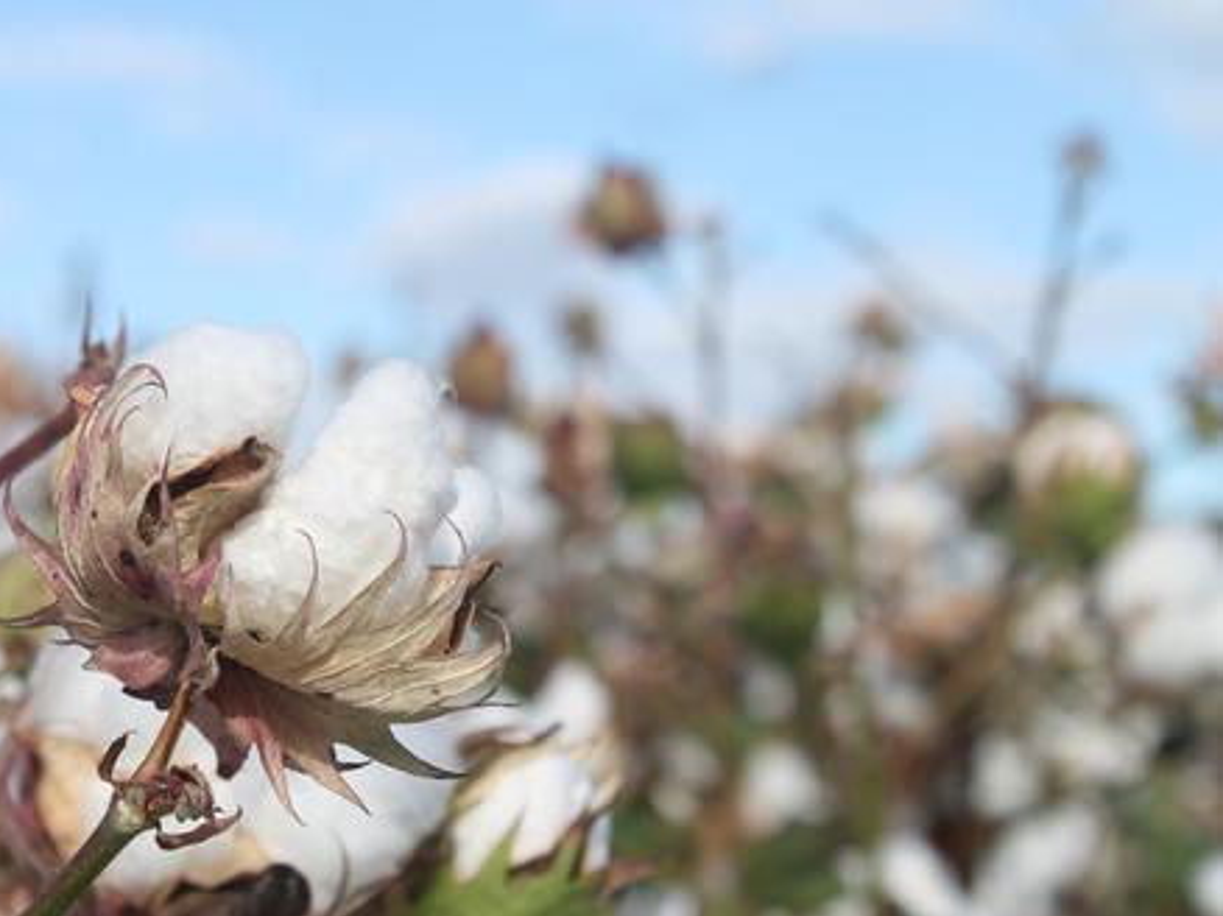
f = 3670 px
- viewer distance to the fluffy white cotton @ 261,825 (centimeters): 57.6
